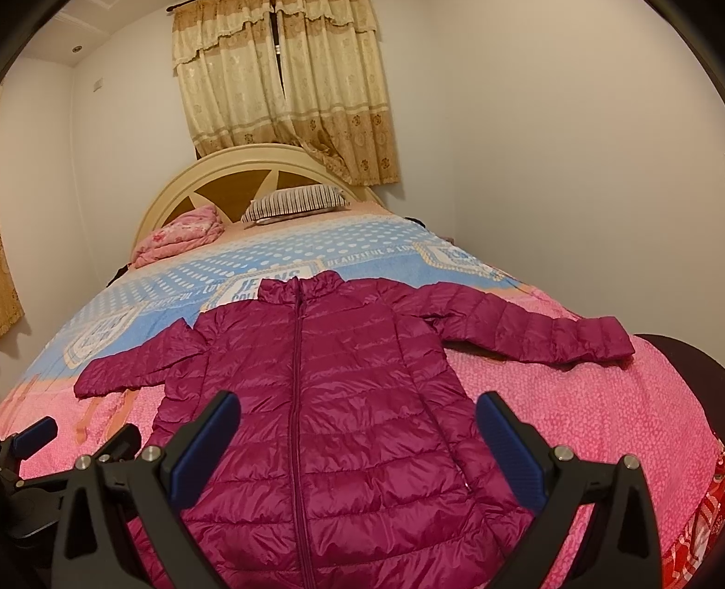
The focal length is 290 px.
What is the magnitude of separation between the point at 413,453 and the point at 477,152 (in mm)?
1873

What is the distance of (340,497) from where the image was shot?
21.9 centimetres

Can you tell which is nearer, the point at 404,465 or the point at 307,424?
the point at 404,465

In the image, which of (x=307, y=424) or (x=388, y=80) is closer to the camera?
(x=307, y=424)

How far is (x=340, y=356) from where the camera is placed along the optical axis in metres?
0.420

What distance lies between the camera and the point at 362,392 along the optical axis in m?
0.356

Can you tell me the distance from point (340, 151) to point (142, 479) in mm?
1947

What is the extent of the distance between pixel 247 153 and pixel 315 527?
6.345ft

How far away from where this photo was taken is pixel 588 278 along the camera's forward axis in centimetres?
99.7

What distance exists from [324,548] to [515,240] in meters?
1.716

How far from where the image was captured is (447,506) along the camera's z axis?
195mm

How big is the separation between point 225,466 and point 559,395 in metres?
0.444

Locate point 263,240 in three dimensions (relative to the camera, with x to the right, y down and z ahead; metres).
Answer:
(-0.446, -0.248, 1.201)

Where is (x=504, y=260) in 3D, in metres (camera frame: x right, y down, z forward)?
(0.913, -0.231, 1.635)

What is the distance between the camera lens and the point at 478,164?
1619 millimetres

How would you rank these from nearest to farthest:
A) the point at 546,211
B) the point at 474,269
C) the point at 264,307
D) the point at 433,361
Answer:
the point at 433,361 → the point at 264,307 → the point at 474,269 → the point at 546,211

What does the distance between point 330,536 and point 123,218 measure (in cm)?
230.9

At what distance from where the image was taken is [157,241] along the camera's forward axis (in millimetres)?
1264

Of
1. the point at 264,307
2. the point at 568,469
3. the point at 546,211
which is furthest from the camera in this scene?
the point at 546,211

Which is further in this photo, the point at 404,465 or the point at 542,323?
the point at 542,323

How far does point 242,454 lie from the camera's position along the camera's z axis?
0.270 metres

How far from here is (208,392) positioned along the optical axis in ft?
1.181

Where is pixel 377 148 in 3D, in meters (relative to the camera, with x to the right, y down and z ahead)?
(0.108, -1.010, 1.756)
